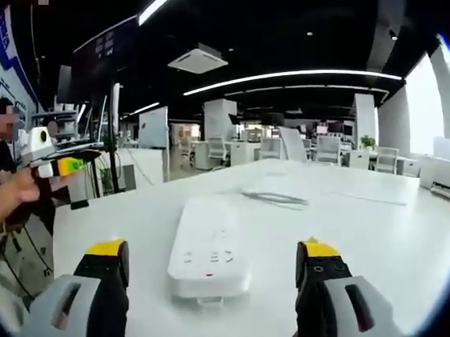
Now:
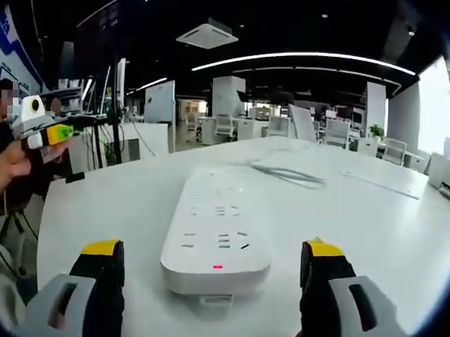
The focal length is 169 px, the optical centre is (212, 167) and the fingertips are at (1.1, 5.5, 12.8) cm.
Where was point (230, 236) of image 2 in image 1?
[219, 253]
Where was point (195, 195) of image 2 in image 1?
[192, 223]
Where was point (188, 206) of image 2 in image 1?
[187, 231]
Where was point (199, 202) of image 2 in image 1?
[195, 229]
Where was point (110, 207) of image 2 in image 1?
[117, 233]
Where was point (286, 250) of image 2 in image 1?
[269, 264]
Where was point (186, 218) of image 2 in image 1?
[185, 242]
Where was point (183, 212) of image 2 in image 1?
[183, 236]
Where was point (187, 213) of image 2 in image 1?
[186, 238]
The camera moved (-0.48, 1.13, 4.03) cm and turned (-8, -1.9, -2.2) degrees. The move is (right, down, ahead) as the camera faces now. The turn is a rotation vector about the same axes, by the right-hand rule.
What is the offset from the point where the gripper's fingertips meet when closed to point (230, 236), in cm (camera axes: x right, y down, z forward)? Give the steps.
In image 1: (219, 253)
Lens distortion: too large to triangulate
Estimated depth ≈ 11.3 cm
Right of the camera ≈ 1.3 cm
Down from the camera ≈ 4.9 cm
Offset = (right, down, depth) - fingertips = (1.3, 4.9, 11.3) - (1.1, 5.5, 12.8) = (0.2, -0.6, -1.5) cm
Would the fingertips close on that exact spot? yes
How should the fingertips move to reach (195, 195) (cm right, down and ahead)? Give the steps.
In image 1: (192, 223)
Lens distortion: small
Corrected for the turn = (192, 223) rotated by (8, 1.9, 2.2) degrees = (197, 197)
Disparity in x = 197 - 195 = 2 px, too small to triangulate
Estimated depth ≈ 17.7 cm
Right of the camera = (x - centre x) * depth / focal length = (195 - 212) * 17.7 / 169 = -1.8 cm
Down from the camera = (y - centre y) * depth / focal length = (195 - 167) * 17.7 / 169 = 2.9 cm
Offset = (right, down, depth) - fingertips = (-1.8, 2.9, 17.7) - (1.1, 5.5, 12.8) = (-2.9, -2.6, 4.9) cm
Would the fingertips close on that exact spot? no
